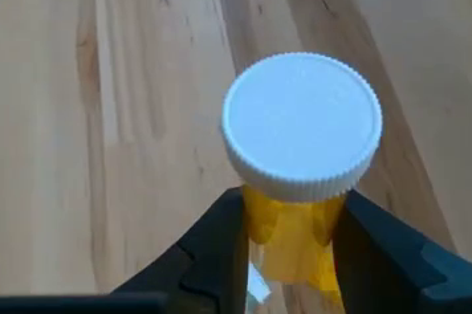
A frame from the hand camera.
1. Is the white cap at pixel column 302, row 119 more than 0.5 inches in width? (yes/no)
Yes
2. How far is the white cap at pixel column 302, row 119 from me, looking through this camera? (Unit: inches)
2.7 inches
